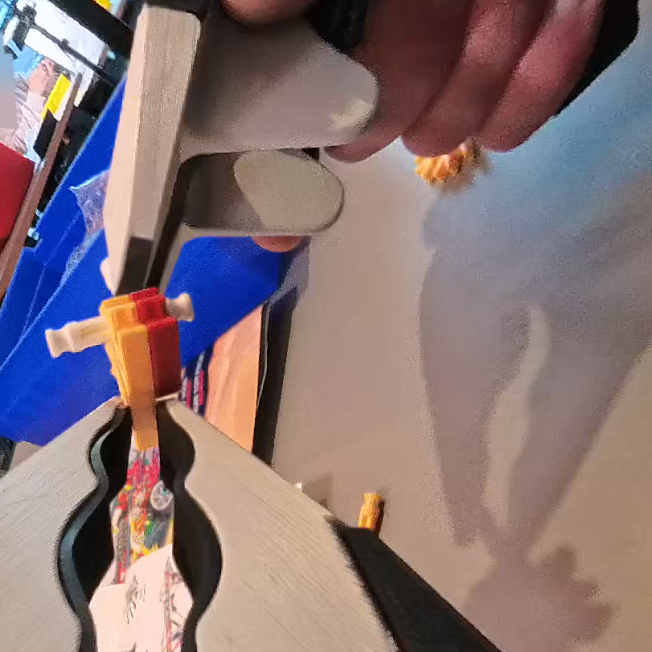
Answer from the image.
What's the camera's distance to the grey table at (547, 456)?
0.207 meters.
What's the camera's distance to the yellow rod at (371, 510)?
0.233 meters.
What's the camera's distance to pixel (349, 632)?
0.076 meters.
What's the camera's distance to pixel (625, 186)?
0.245 meters.
What's the camera's distance to pixel (335, 85)?
0.176 meters.
What's the camera's distance to pixel (268, 390)?
0.339 meters.
